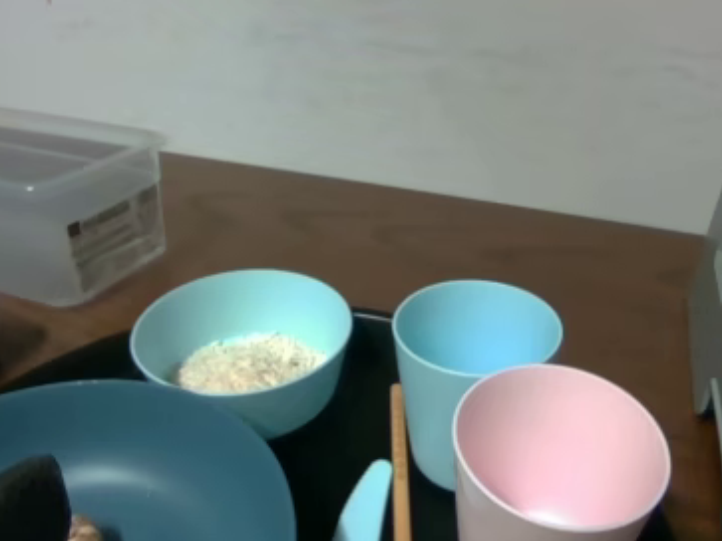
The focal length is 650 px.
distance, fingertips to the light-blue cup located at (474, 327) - 9in.
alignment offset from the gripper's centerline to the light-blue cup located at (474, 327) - Right: 2in; down: 4in.
